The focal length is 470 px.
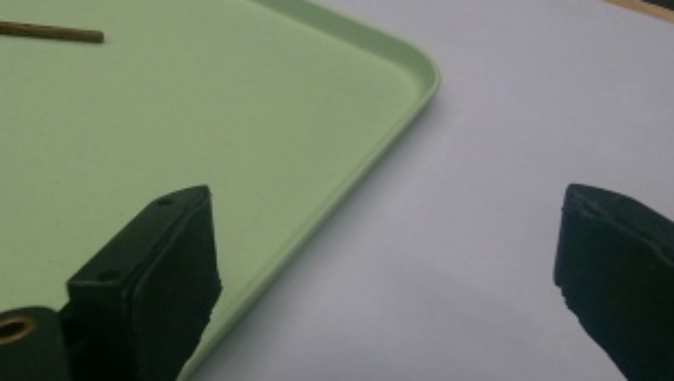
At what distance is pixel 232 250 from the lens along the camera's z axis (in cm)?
16.6

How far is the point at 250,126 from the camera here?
21.1 cm

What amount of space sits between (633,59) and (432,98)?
0.578 feet

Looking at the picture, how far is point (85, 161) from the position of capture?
0.184 metres

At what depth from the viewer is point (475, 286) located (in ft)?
0.558

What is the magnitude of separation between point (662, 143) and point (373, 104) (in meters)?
0.156

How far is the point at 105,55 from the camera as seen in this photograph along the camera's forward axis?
232mm

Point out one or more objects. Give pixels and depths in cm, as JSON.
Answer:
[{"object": "green tray", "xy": [154, 85], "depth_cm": 22.1}]

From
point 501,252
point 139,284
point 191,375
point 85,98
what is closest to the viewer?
point 139,284

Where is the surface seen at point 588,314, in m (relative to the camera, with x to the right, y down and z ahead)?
(0.046, 0.023, 0.086)

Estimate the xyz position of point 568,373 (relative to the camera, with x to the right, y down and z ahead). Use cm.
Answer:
(7.5, 5.9, 15.2)

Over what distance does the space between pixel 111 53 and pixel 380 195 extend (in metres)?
0.153

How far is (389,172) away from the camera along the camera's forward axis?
205mm

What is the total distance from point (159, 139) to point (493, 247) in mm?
143

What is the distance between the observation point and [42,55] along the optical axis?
0.225 m

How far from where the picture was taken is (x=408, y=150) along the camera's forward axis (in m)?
0.216

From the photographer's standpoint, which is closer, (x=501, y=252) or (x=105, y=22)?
(x=501, y=252)

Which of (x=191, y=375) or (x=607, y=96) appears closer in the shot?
(x=191, y=375)
